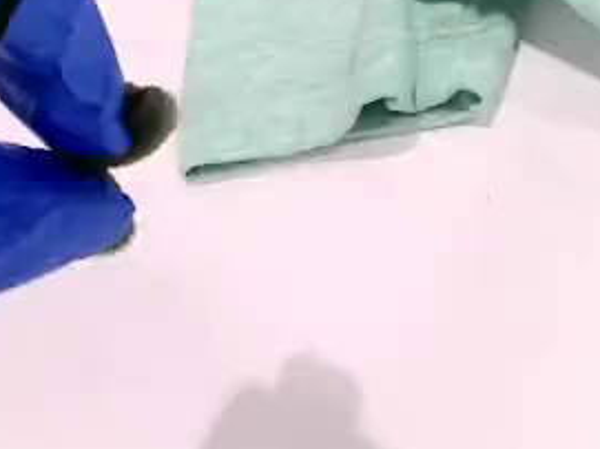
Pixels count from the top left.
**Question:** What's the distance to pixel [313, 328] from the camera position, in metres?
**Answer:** I'd say 0.179 m.

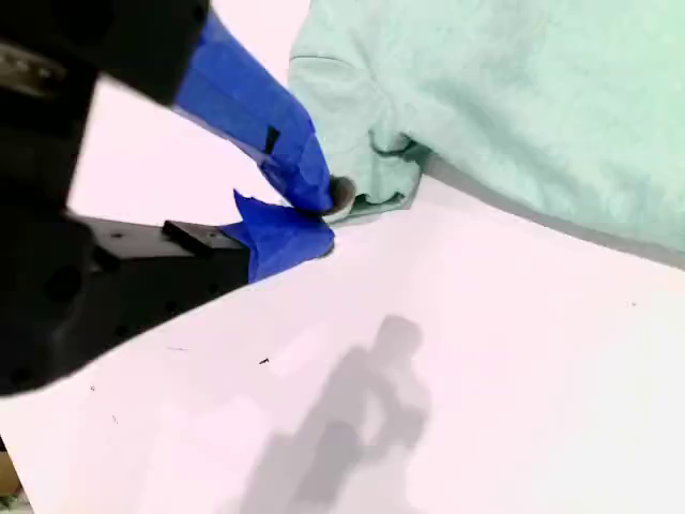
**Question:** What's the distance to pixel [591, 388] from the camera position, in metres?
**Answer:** I'd say 0.132 m.

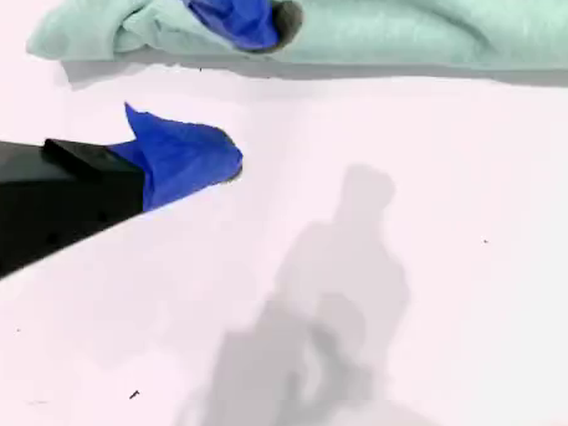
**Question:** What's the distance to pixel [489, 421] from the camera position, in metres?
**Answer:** I'd say 0.133 m.

